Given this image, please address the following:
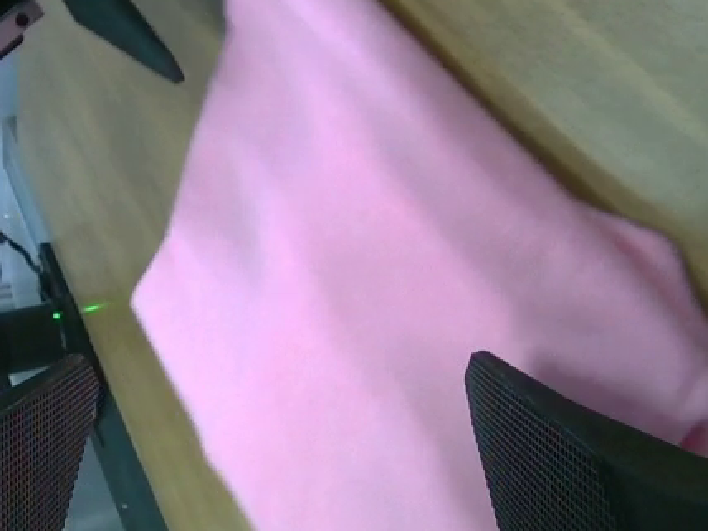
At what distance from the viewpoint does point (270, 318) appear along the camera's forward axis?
0.776ft

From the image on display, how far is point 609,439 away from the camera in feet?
0.311

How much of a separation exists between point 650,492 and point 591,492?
0.59 inches

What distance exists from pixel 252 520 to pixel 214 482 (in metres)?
0.135

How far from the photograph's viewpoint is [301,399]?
22.7 cm

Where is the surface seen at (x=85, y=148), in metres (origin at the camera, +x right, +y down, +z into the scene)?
(-0.204, -0.089, 0.482)

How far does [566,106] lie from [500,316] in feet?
0.168

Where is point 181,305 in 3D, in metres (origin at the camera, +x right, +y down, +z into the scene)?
(-0.077, 0.018, 0.287)

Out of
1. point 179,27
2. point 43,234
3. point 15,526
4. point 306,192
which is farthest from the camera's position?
point 43,234

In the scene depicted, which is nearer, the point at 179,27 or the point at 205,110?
the point at 205,110

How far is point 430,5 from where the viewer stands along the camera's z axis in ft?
0.603

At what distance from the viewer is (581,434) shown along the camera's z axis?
0.097 m

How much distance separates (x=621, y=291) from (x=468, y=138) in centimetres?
5.3

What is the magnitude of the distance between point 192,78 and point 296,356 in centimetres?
16.0

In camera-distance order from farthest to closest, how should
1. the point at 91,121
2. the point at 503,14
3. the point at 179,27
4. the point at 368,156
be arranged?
the point at 91,121 > the point at 179,27 > the point at 368,156 > the point at 503,14

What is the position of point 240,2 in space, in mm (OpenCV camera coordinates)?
(-39, -90, 224)

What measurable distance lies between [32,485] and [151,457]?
40.1 centimetres

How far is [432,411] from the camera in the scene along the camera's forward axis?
179 mm

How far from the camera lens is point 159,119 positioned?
0.354 meters

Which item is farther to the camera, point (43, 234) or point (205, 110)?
point (43, 234)

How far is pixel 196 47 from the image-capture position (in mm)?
304

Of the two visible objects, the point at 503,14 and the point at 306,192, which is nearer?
the point at 503,14

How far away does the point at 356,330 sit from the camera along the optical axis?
19.9 cm
